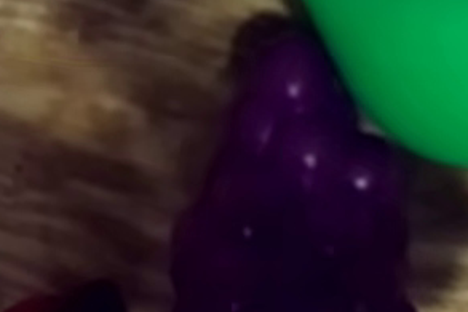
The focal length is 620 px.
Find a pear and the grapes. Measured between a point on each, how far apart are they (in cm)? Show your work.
Pear: pixel (457, 2), depth ≈ 11.0 cm
Grapes: pixel (291, 269), depth ≈ 13.5 cm
Offset across the image ≈ 6.2 cm
Depth offset = 13.5 - 11.0 = 2.5 cm
Distance = sqrt(offset across the image^2 + depth offset^2) = sqrt(6.2^2 + 2.5^2) = 6.7 cm
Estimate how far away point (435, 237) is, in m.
0.187
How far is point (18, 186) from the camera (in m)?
0.176
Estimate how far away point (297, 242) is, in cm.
13.5
